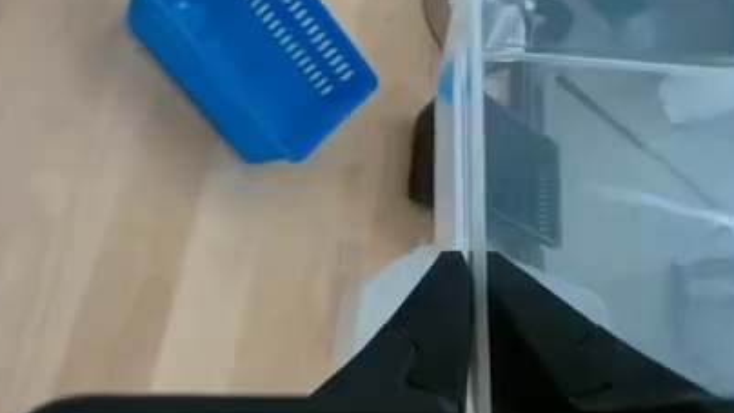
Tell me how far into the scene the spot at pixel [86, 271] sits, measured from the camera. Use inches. 13.1
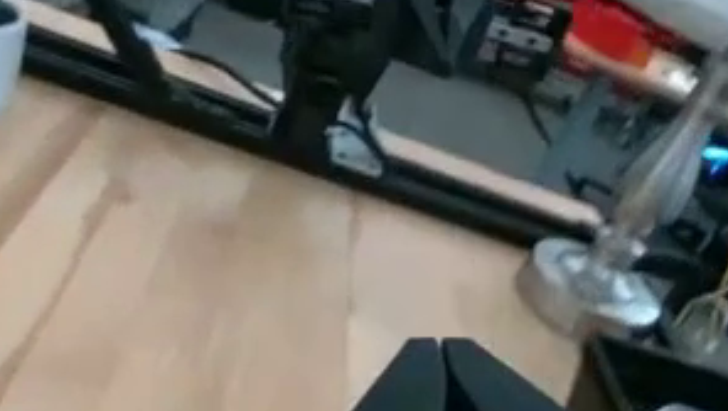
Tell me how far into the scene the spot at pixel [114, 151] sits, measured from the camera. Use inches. 25.4
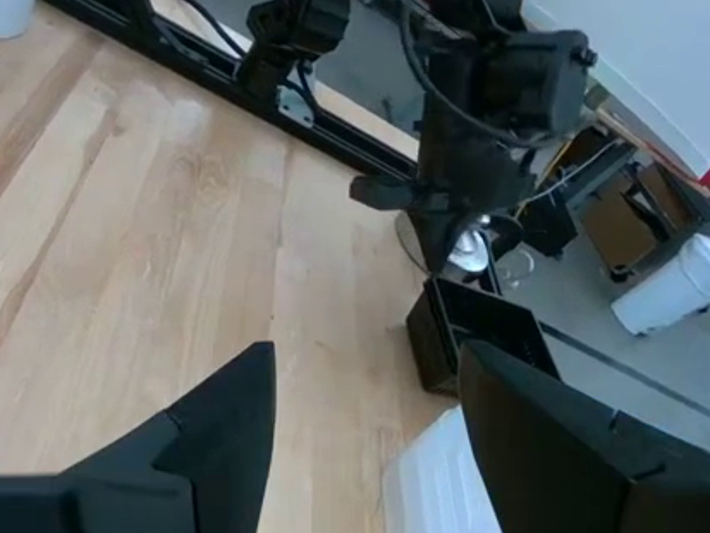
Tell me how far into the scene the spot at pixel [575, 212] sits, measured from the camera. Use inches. 143.8
